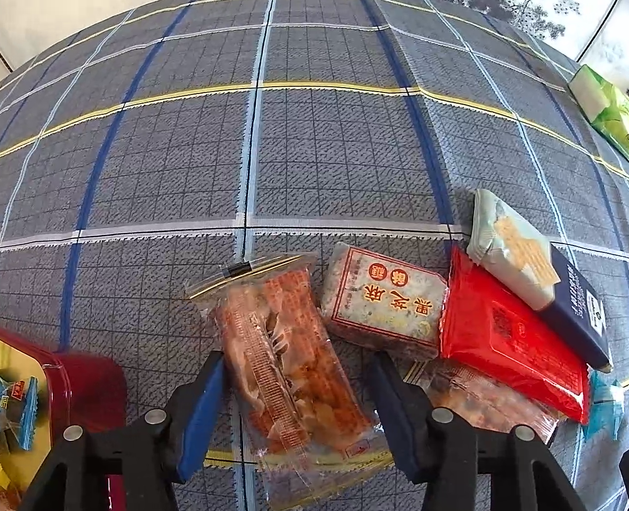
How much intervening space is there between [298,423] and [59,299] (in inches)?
5.75

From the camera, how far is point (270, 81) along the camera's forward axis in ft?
0.59

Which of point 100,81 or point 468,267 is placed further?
point 100,81

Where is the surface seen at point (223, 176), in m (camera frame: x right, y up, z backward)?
(-0.048, 0.043, -0.152)

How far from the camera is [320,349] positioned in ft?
0.34

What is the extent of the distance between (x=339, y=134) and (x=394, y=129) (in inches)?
1.42

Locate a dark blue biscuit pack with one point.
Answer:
[574,311]

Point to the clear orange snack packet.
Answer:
(288, 364)

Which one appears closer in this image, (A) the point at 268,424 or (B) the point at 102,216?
(A) the point at 268,424

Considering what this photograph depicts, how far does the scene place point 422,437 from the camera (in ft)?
0.22

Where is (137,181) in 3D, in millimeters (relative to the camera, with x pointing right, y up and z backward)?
(-102, 45, -148)

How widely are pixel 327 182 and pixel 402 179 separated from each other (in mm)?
42

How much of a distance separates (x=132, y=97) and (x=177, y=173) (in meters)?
0.10

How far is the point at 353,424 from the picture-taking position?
0.10m

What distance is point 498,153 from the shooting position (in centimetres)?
17.2

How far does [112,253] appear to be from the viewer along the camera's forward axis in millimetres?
132

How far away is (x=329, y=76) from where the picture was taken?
18.5 cm

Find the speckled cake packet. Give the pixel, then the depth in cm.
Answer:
(383,305), 10.6 cm

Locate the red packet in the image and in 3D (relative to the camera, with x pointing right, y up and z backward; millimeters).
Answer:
(511, 345), at (82, -35, -100)

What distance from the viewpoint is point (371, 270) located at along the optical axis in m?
0.11

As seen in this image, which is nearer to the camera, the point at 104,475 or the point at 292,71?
the point at 104,475

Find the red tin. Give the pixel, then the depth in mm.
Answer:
(76, 379), 78 mm
